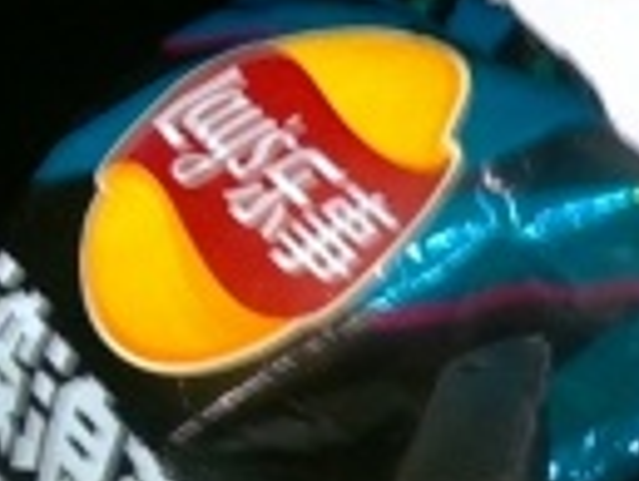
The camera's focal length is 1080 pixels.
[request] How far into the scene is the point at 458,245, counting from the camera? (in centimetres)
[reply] It's 12.3 centimetres away.
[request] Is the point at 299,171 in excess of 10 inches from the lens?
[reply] nope
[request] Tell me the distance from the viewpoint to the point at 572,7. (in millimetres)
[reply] The camera is 431 millimetres from the point at 572,7.
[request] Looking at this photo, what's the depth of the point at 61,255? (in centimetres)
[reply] It's roughly 16.8 centimetres from the lens.
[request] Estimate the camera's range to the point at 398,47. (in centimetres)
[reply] About 15.7 centimetres.
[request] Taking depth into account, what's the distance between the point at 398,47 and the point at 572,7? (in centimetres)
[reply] About 29.5 centimetres.
